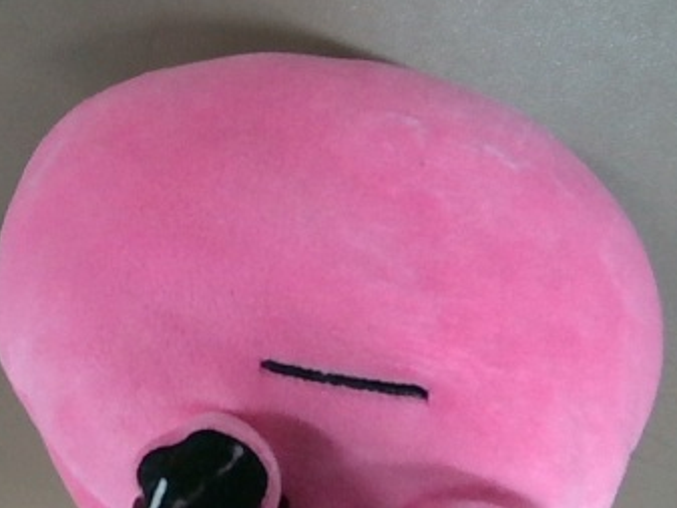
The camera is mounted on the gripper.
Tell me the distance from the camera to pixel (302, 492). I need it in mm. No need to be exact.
168
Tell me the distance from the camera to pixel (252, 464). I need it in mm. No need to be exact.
139
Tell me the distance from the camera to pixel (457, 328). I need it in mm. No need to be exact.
180
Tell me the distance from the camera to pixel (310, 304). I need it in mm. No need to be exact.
174
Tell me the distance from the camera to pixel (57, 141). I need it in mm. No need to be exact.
197
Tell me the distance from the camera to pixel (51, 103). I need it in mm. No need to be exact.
261
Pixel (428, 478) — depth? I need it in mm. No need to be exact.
172
